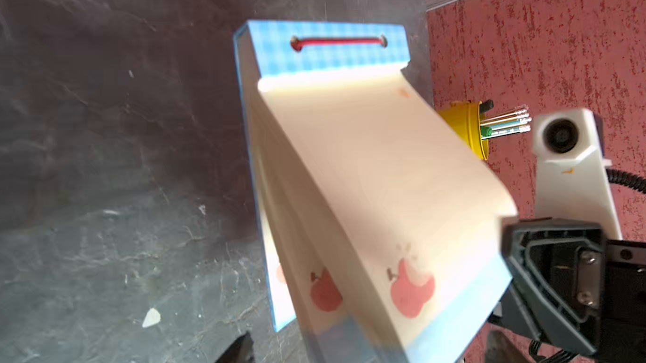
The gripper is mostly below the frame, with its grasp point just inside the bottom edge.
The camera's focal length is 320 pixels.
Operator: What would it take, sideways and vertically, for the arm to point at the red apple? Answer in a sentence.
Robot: Shift it 1.4cm to the right and 0.4cm up.
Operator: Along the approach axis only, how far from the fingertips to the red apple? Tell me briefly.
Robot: 1.7cm ahead.
